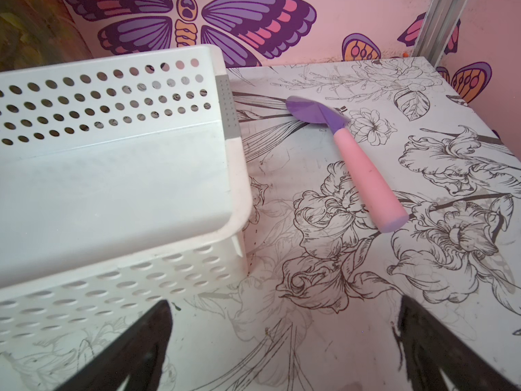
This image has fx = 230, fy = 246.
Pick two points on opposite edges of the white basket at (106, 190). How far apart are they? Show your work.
Real size ≈ 22.0 cm
Edge pixels: (75, 62), (112, 318)
Size in pixels = √((112 - 75)² + (318 - 62)²) = 259 px
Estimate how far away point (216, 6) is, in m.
0.352
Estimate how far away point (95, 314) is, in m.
0.144
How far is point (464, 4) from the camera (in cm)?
34.5
